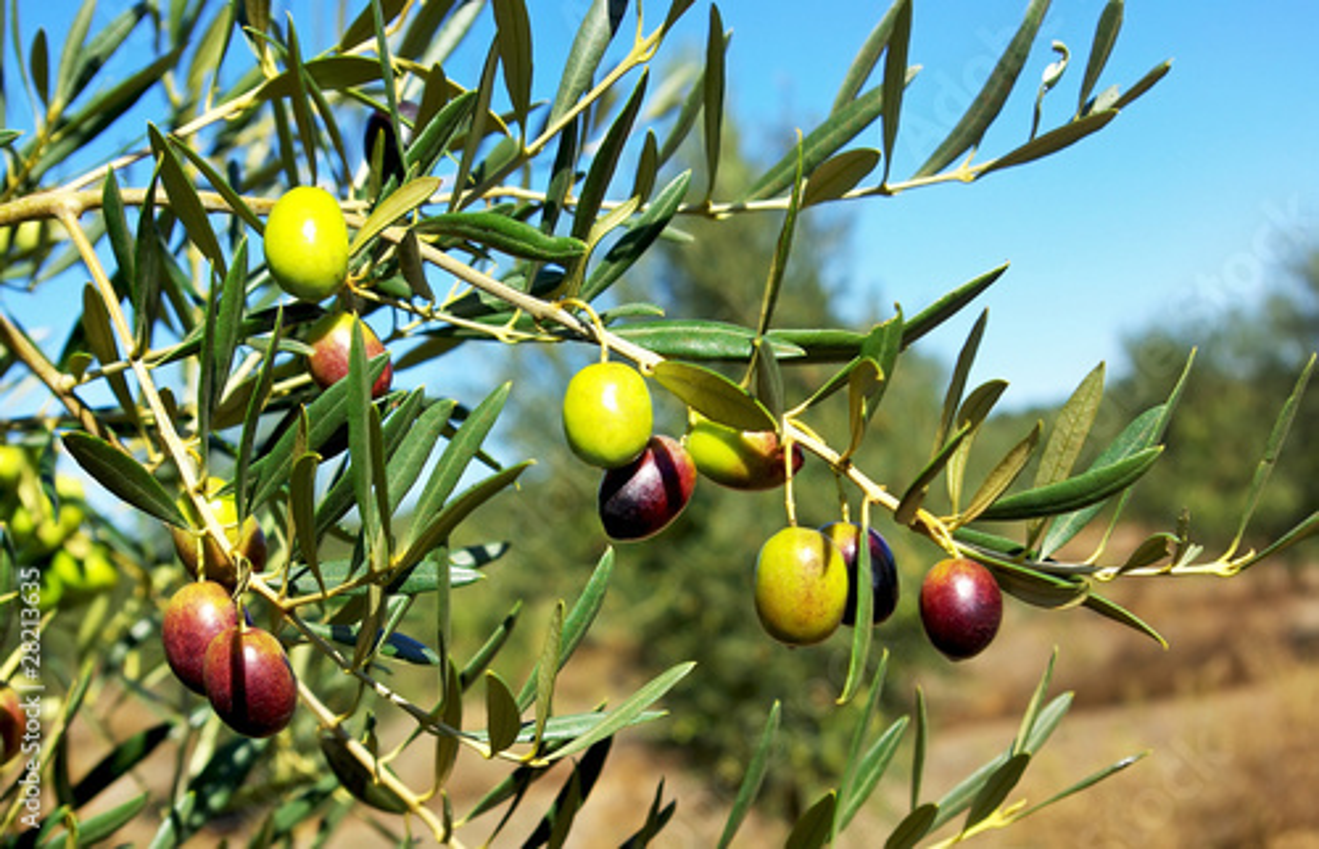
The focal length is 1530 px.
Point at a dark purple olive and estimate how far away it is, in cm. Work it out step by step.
Pixel: (647, 491)
Edges: (608, 533), (684, 449)
Span in pixels = √((684 − 608)² + (533 − 449)²) = 113 px
Actual span ≈ 2.3 cm
Distance = focal length × actual span ÷ span in pixels = 1530 × 2.3 ÷ 113 = 31.1 cm
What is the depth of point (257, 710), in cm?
28.0
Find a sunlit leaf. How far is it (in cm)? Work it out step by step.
Pixel: (1074, 489)
Edges: (982, 518), (1162, 452)
Span in pixels = √((1162 − 982)² + (518 − 452)²) = 192 px
Actual span ≈ 3.6 cm
Distance = focal length × actual span ÷ span in pixels = 1530 × 3.6 ÷ 192 = 28.7 cm
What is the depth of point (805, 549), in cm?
29.7
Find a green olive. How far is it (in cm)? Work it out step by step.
Pixel: (800, 586)
Edges: (797, 528), (803, 644)
Span in pixels = √((803 − 797)² + (644 − 528)²) = 116 px
Actual span ≈ 2.2 cm
Distance = focal length × actual span ÷ span in pixels = 1530 × 2.2 ÷ 116 = 29.0 cm
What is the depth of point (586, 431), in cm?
29.1
